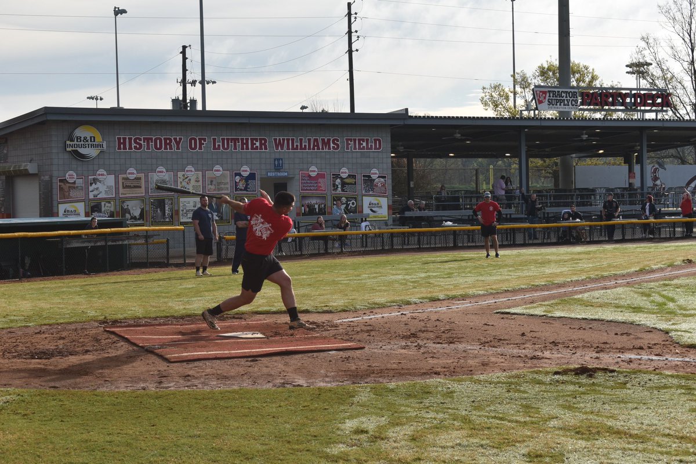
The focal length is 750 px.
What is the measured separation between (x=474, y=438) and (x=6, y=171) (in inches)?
1043

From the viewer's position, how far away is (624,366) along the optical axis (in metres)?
7.70

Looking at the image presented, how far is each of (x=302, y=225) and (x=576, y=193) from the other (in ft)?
48.4

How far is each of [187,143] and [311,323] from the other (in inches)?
719

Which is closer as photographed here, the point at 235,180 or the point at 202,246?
the point at 202,246

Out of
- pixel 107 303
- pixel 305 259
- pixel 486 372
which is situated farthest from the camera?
pixel 305 259

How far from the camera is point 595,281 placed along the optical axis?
15656 mm

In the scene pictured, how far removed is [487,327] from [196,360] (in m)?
4.27

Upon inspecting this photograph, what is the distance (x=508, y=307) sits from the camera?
12336 millimetres

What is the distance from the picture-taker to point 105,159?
26.3 m

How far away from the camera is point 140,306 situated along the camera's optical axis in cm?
1278

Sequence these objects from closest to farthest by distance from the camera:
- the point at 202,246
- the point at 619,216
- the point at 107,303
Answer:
the point at 107,303 → the point at 202,246 → the point at 619,216

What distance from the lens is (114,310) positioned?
1235 centimetres

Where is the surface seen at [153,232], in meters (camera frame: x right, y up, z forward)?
(-6.17, -0.01, 24.02)

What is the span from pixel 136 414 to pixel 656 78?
68.7 m

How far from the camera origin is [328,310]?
12211 millimetres

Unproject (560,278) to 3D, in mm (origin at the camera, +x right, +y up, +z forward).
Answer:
(4537, -996, 16109)

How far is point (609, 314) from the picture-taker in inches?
449

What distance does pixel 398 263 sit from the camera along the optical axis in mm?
20859

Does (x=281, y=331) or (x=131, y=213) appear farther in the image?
(x=131, y=213)

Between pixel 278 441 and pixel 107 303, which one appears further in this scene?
pixel 107 303

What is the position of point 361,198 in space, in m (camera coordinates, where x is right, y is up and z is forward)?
(0.54, 1.32, 29.91)

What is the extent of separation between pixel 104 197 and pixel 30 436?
2213cm
